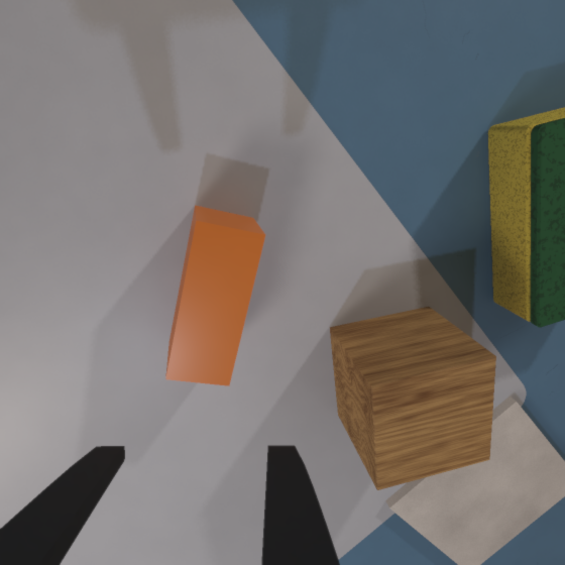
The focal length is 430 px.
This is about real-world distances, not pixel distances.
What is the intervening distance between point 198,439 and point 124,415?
0.04 m

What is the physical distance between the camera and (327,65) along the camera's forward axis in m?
0.19

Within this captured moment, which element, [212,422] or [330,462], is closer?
[212,422]

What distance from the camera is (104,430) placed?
0.23 metres

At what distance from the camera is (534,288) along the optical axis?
210mm

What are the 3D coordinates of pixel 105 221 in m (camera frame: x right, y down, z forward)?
(-0.079, -0.027, 0.191)

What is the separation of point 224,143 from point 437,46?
0.11 m

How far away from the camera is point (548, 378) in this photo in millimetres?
278

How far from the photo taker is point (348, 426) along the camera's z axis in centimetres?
23.2

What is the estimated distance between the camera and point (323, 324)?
0.758 ft

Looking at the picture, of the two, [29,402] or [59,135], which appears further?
[29,402]

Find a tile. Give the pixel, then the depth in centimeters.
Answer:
[486,491], 29.3 centimeters

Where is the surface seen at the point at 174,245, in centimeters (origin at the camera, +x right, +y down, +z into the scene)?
(-5.1, -1.7, 20.1)

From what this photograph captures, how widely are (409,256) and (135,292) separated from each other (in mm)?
140

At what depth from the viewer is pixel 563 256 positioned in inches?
8.05

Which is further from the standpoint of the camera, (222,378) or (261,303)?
(261,303)

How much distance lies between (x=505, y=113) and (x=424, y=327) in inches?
4.47

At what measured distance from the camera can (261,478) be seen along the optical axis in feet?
0.84

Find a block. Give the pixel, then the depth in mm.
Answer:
(213,296), 175 mm
